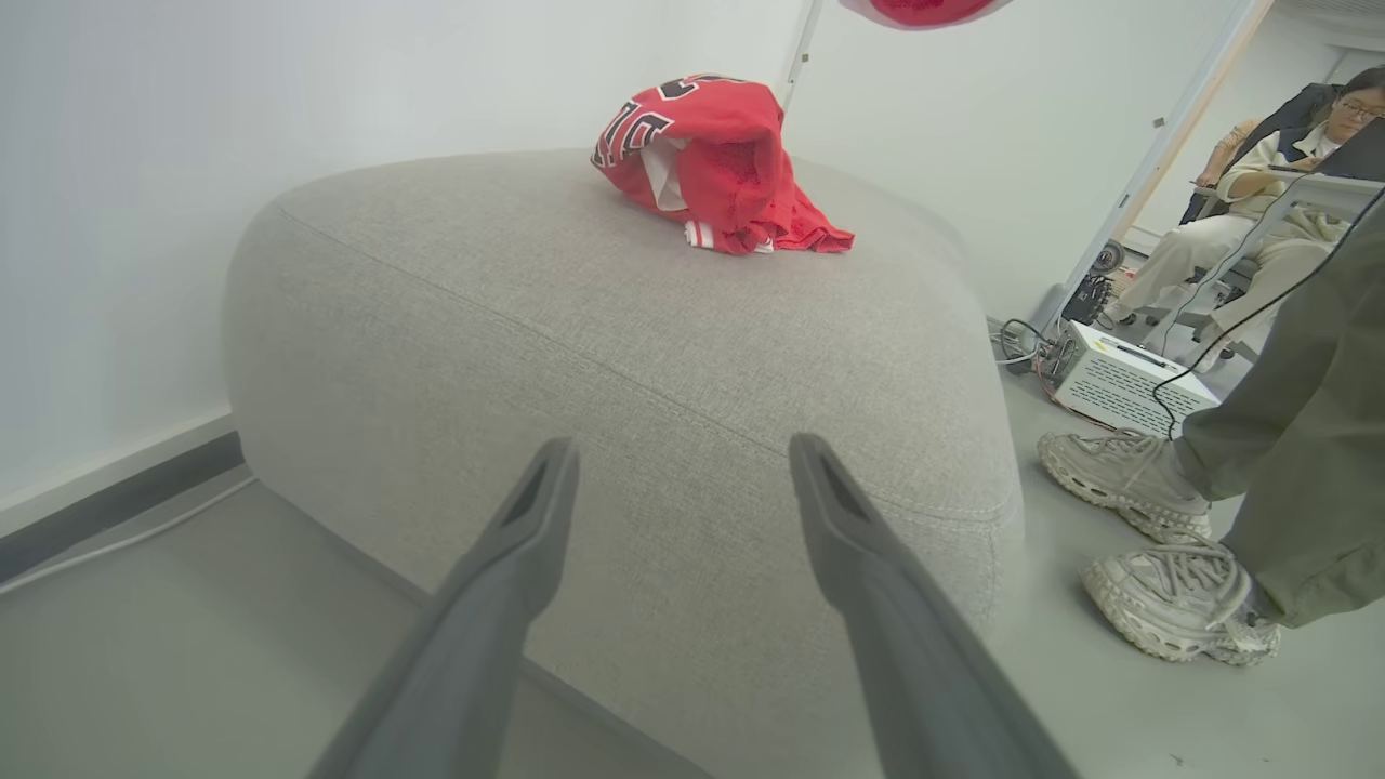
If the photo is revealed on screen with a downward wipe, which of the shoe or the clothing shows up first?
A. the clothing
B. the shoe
A

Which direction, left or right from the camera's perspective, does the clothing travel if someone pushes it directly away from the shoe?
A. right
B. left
B

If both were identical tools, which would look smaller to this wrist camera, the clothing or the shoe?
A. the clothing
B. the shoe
B

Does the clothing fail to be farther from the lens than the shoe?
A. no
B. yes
B

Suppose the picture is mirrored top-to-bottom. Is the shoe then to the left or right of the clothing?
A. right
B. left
A

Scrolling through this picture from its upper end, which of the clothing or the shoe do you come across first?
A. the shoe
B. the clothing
B

